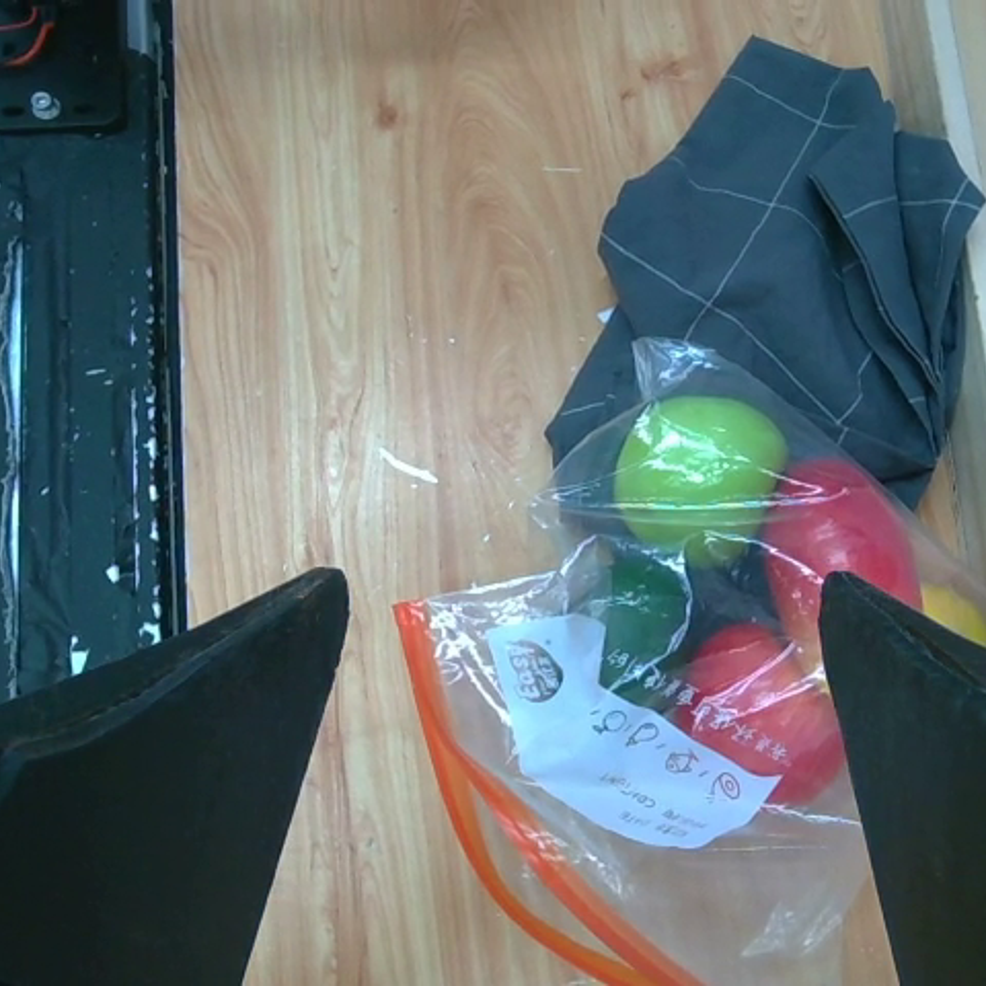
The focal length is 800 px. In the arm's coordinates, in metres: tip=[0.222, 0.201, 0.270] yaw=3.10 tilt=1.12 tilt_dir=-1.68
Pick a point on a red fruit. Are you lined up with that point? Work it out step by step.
Red fruit: at (769, 717)
Spot straight below the gripper: (533, 644)
Gap right in the image ≈ 0.087 m
Gap up in the image ≈ -0.027 m
Image right, in the arm's axes = (cos(yaw), sin(yaw)) = (cos(3.10), sin(3.10)) = (-0.999, 0.042)
Image up, in the arm's axes = (-sin(yaw), cos(yaw)) = (-0.042, -0.999)
Move = gap right · image right + gap up · image up = 0.087 · (-0.999, 0.042) + (-0.027) · (-0.042, -0.999) = (-0.086, 0.031) m
Target = tip + move = (0.222, 0.201) + (-0.086, 0.031) = (0.136, 0.232) m
Length of the move = √((-0.086)² + 0.031²) = 0.091 m
Lined up (within 0.02 m)? 0.091 ≥ 0.02, so no
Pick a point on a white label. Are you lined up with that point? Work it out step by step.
White label: at (604, 754)
Spot straight below the gripper: (533, 644)
Gap right in the image ≈ 0.027 m
Gap up in the image ≈ -0.041 m
Image right, in the arm's axes = (cos(yaw), sin(yaw)) = (cos(3.10), sin(3.10)) = (-0.999, 0.042)
Image up, in the arm's axes = (-sin(yaw), cos(yaw)) = (-0.042, -0.999)
Move = gap right · image right + gap up · image up = 0.027 · (-0.999, 0.042) + (-0.041) · (-0.042, -0.999) = (-0.025, 0.042) m
Target = tip + move = (0.222, 0.201) + (-0.025, 0.042) = (0.197, 0.243) m
Length of the move = √((-0.025)² + 0.042²) = 0.049 m
Lined up (within 0.02 m)? 0.049 ≥ 0.02, so no
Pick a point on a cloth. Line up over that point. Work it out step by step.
Cloth: at (791, 241)
Spot straight below the gripper: (533, 644)
Gap right in the image ≈ 0.132 m
Gap up in the image ≈ 0.214 m
Image right, in the arm's axes = (cos(yaw), sin(yaw)) = (cos(3.10), sin(3.10)) = (-0.999, 0.042)
Image up, in the arm's axes = (-sin(yaw), cos(yaw)) = (-0.042, -0.999)
Move = gap right · image right + gap up · image up = 0.132 · (-0.999, 0.042) + 0.214 · (-0.042, -0.999) = (-0.141, -0.208) m
Target = tip + move = (0.222, 0.201) + (-0.141, -0.208) = (0.081, -0.007) m
Length of the move = √((-0.141)² + (-0.208)²) = 0.251 m
Lined up to begin with (within 0.02 m)? 0.251 ≥ 0.02, so no
